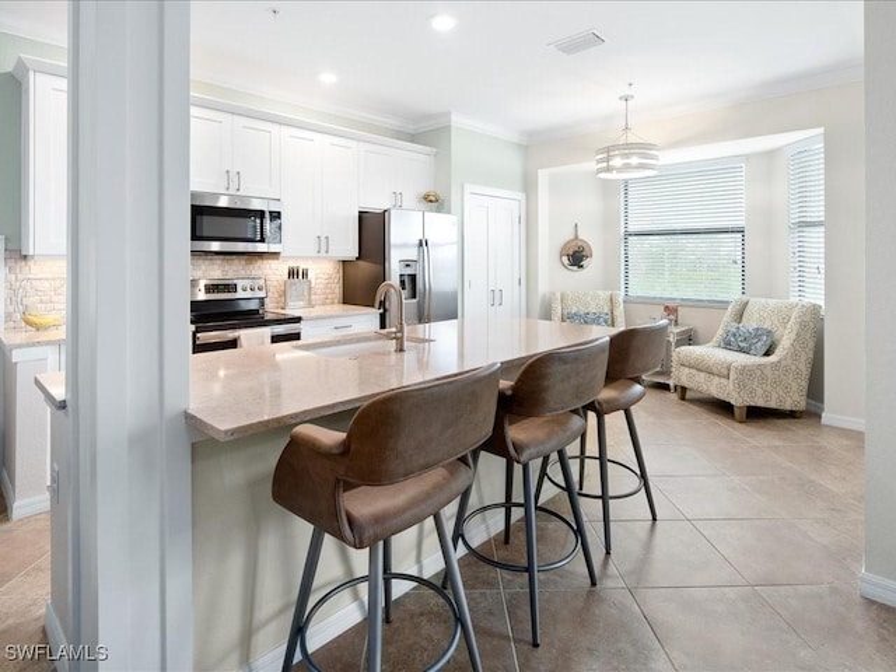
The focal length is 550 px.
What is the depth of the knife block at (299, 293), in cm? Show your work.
Opposite edges: (298, 279), (298, 308)
True span ≈ 25.9 cm
Span in the image = 308 − 279 = 29 px
Distance from the camera = focal length × true span / span in the image = 550 × 25.9 / 29 = 491.2 cm
